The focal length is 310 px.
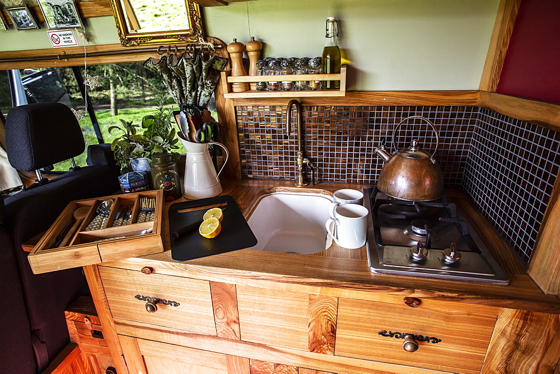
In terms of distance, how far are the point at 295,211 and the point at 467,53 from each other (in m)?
1.01

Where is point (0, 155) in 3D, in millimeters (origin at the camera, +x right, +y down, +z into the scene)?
(-1702, -190, 1902)

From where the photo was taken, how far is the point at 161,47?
148 centimetres

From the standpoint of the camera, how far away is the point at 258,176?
1.66 metres

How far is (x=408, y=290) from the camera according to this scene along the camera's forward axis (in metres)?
0.88

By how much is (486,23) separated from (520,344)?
3.78ft

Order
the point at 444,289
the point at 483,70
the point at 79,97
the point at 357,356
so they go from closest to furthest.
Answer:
the point at 444,289 < the point at 357,356 < the point at 483,70 < the point at 79,97

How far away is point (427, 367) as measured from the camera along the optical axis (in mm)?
983

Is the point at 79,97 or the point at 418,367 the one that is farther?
the point at 79,97

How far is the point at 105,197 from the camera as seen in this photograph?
1.35 metres

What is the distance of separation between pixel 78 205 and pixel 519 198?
1648 mm

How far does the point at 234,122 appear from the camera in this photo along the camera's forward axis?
156cm

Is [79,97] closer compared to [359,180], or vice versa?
[359,180]

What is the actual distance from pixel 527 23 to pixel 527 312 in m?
0.93

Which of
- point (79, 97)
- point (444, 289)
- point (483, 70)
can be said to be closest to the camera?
point (444, 289)

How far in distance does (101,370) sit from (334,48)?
1.88 meters

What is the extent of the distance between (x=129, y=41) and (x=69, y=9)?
35cm

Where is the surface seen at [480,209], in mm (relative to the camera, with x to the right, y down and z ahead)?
(800, 88, 1246)

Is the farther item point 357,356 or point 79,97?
point 79,97

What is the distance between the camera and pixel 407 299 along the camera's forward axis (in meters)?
0.90

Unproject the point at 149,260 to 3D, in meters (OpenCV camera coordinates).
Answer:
(-0.44, 0.25, 1.05)

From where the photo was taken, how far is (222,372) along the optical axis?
4.02 feet

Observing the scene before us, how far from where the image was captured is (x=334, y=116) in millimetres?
1449
